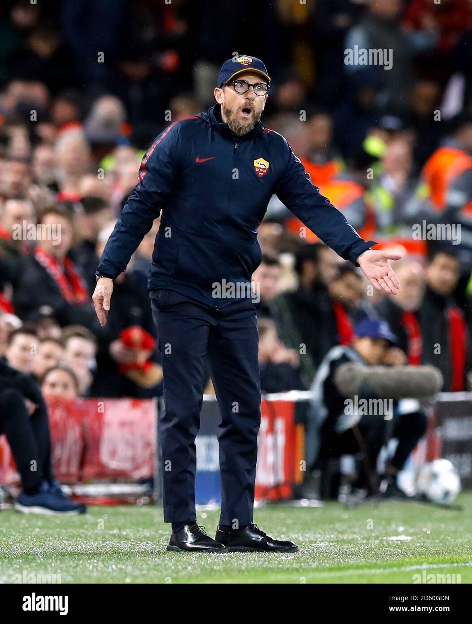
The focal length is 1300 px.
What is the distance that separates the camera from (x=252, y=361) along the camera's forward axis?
6195 mm

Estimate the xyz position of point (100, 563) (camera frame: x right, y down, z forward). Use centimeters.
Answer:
(-58, 107, 554)

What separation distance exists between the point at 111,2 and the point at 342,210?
14.3 ft

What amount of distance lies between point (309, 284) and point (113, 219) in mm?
1810

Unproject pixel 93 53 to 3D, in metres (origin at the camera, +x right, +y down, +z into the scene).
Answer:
(-1.69, -3.07, 15.40)

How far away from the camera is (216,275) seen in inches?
241

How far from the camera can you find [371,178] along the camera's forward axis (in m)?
13.9

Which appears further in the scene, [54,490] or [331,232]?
[54,490]

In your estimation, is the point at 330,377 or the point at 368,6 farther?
the point at 368,6

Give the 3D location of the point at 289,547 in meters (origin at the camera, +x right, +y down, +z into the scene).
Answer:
(0.25, 1.11, 6.11)

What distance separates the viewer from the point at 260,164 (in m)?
6.14

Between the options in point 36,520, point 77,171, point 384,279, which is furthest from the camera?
point 77,171

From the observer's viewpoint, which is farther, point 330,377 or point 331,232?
point 330,377

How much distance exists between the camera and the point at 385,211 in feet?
45.5

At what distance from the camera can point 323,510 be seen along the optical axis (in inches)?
367

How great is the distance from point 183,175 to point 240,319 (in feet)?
2.41

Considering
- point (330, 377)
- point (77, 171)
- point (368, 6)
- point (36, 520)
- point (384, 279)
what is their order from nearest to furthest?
1. point (384, 279)
2. point (36, 520)
3. point (330, 377)
4. point (77, 171)
5. point (368, 6)

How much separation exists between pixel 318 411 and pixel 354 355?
1.77ft

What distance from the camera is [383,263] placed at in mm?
5930

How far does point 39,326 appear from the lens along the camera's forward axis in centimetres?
992

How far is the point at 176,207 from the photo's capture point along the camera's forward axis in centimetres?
614

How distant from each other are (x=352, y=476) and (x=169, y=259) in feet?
15.6

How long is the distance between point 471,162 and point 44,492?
7140mm
